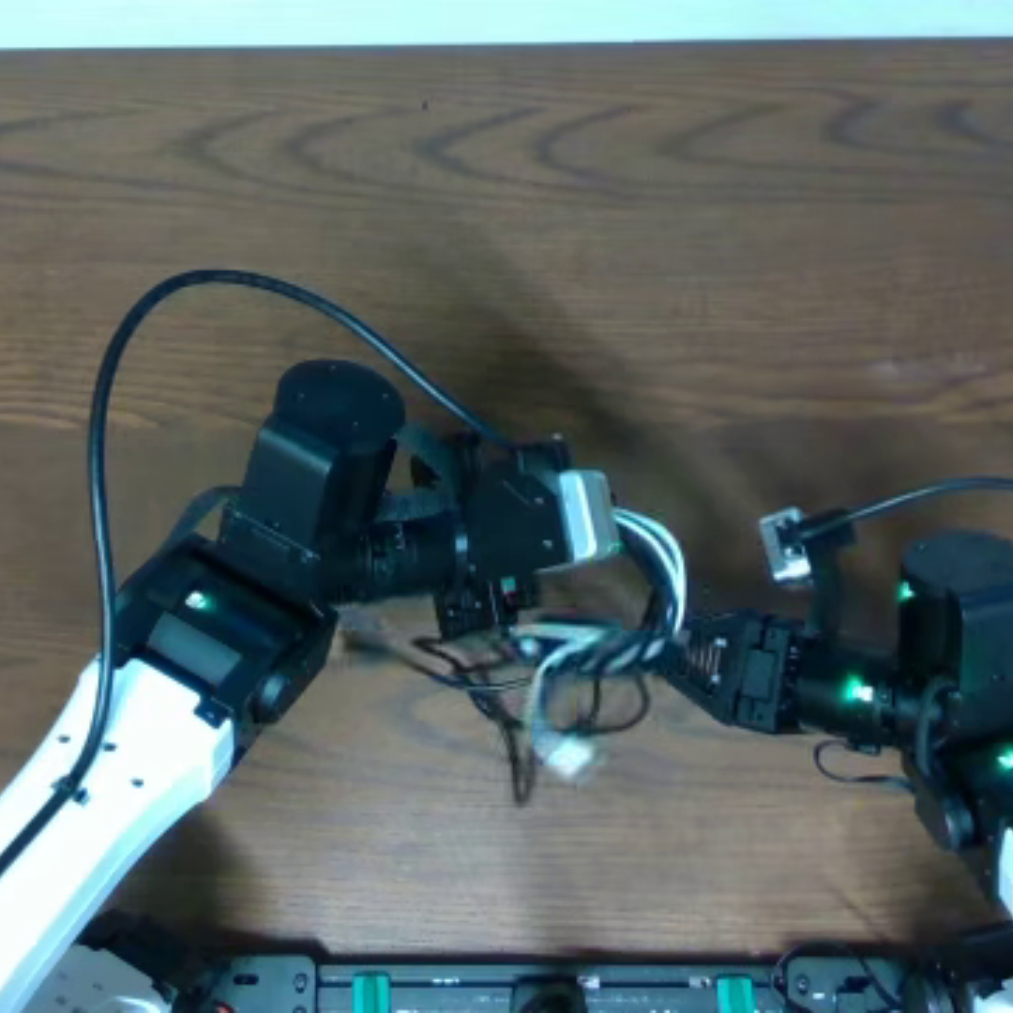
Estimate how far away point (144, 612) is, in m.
0.532
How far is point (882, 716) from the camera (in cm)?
70.6
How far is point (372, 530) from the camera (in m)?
0.611
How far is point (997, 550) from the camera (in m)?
0.655
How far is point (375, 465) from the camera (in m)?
0.549
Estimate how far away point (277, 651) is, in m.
0.530
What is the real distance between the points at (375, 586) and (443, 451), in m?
0.085
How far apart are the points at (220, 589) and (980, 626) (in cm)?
36.4
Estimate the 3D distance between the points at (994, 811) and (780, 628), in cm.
15.2
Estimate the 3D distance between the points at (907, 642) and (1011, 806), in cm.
10.6
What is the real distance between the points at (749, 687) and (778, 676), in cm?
2.3
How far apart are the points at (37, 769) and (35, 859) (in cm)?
3.6
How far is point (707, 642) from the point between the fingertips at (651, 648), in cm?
3.5
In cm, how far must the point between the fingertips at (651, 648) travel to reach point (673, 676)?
3.9
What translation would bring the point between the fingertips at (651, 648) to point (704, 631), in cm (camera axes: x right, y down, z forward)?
2.4, -1.5, -4.6
